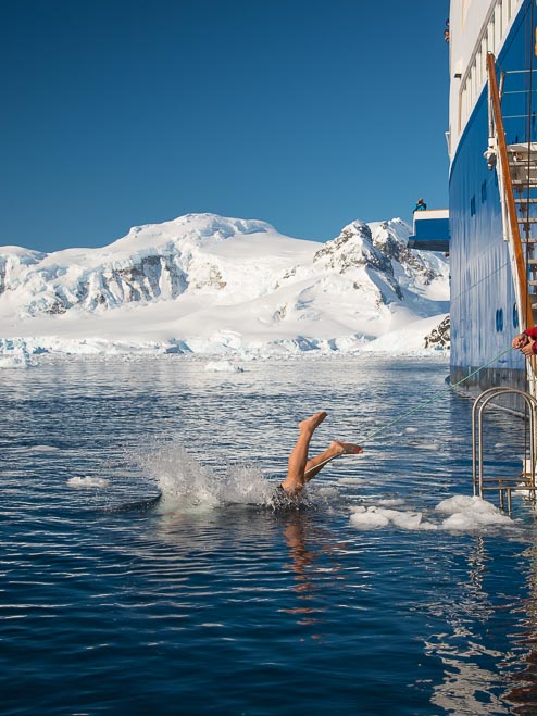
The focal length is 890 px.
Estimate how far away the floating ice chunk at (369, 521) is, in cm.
844.5
